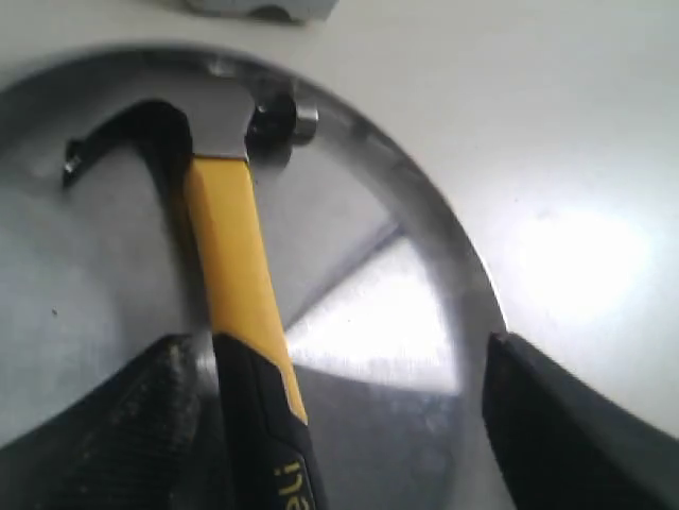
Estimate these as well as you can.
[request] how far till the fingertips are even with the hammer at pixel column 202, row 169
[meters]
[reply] 0.099m
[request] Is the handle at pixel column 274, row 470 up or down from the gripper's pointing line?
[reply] down
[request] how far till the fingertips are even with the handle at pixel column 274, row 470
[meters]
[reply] 0.027m
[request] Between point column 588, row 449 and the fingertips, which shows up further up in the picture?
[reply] the fingertips
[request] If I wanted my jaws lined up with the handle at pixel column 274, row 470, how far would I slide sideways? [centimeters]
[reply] 2.1cm to the left
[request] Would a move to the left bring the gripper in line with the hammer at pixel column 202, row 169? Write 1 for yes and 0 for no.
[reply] 1
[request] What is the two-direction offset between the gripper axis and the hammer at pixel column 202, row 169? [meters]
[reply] 0.054m to the left / 0.023m up
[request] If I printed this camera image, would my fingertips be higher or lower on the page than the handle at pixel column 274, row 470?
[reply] higher
